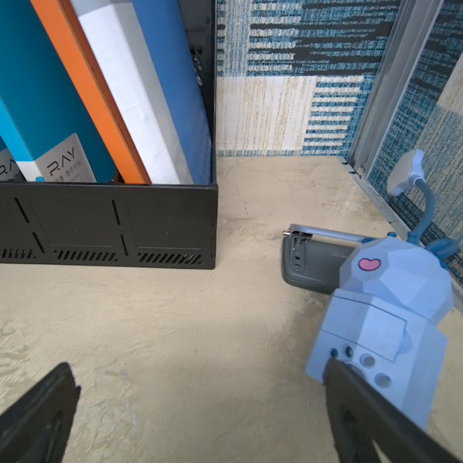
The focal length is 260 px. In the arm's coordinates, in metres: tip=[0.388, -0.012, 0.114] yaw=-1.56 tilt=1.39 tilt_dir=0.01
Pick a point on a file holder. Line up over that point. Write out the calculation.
File holder: pixel (89, 224)
Spot straight below the gripper: below the picture
Error right in the picture ≈ -0.099 m
Error up in the picture ≈ 0.139 m
Picture right, in the arm's axes = (cos(yaw), sin(yaw)) = (cos(-1.56), sin(-1.56)) = (0.011, -1.000)
Picture up, in the arm's axes = (-sin(yaw), cos(yaw)) = (1.000, 0.011)
Move = error right * picture right + error up * picture up = -0.099 * (0.011, -1.000) + 0.139 * (1.000, 0.011) = (0.138, 0.101) m
Target = tip + move = (0.388, -0.012) + (0.138, 0.101) = (0.526, 0.089) m
Distance to move = sqrt(0.138^2 + 0.101^2) = 0.171 m
Already lined up (within 0.02 m)? 0.171 >= 0.02, so no
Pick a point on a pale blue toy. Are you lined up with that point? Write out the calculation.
Pale blue toy: pixel (394, 305)
Spot straight below the gripper: below the picture
Error right in the picture ≈ 0.109 m
Error up in the picture ≈ 0.049 m
Picture right, in the arm's axes = (cos(yaw), sin(yaw)) = (cos(-1.56), sin(-1.56)) = (0.011, -1.000)
Picture up, in the arm's axes = (-sin(yaw), cos(yaw)) = (1.000, 0.011)
Move = error right * picture right + error up * picture up = 0.109 * (0.011, -1.000) + 0.049 * (1.000, 0.011) = (0.050, -0.108) m
Target = tip + move = (0.388, -0.012) + (0.050, -0.108) = (0.438, -0.120) m
Distance to move = sqrt(0.050^2 + (-0.108)^2) = 0.119 m
Lined up (within 0.02 m)? 0.119 >= 0.02, so no
